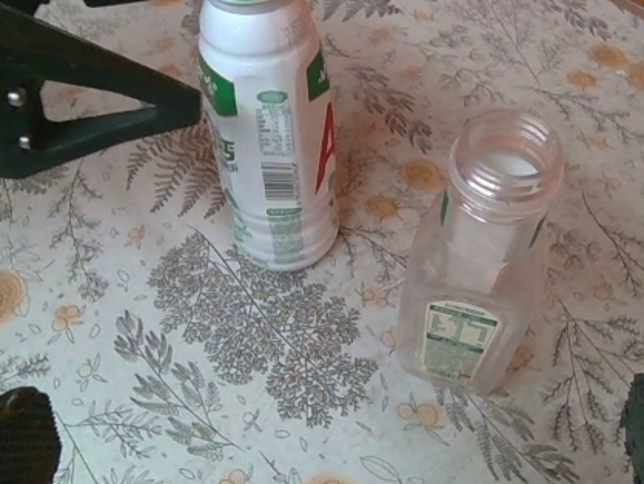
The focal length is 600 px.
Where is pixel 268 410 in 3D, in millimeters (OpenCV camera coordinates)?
(-28, 89, 324)

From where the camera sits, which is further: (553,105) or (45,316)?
(553,105)

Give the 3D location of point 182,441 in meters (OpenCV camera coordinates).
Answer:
(-0.072, 0.103, 0.316)

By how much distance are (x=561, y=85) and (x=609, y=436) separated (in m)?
0.271

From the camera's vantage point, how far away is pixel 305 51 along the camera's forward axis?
0.254 metres

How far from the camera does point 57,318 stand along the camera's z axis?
360mm

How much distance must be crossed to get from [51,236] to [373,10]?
0.328 metres

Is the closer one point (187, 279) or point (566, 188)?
point (187, 279)

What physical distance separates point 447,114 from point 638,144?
0.136 meters

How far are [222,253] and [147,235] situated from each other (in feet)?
0.175

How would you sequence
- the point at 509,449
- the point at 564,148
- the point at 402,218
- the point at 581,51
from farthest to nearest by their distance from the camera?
the point at 581,51 > the point at 564,148 > the point at 402,218 > the point at 509,449

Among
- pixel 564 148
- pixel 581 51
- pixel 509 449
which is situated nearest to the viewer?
pixel 509 449

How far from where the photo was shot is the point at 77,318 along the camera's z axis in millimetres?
360

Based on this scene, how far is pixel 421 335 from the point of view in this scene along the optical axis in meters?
0.285

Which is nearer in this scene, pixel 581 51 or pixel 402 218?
pixel 402 218

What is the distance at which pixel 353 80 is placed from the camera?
1.543 feet

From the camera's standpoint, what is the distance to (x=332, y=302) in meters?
0.358

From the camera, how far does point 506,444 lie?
308 millimetres

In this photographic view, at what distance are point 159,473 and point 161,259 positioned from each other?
5.11 inches

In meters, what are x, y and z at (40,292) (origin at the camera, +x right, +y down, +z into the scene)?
(-0.173, 0.031, 0.371)

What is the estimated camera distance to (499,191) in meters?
0.207

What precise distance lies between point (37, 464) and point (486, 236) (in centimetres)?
17.3

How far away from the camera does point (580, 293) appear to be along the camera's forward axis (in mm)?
354
